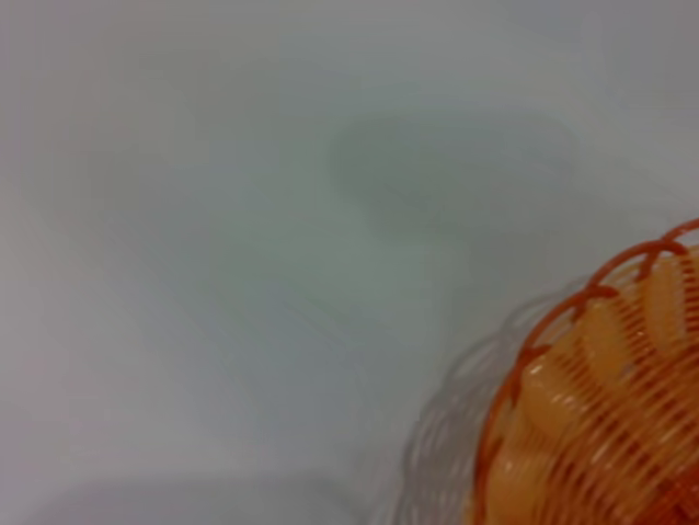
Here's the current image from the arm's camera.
From the lens, the point at (294, 32) is about 316 millimetres away.
Straight-line distance, the point at (557, 27) to the point at (367, 164): 124 millimetres.
The point at (294, 32) lies at a distance from the point at (574, 217) of about 154 millimetres.
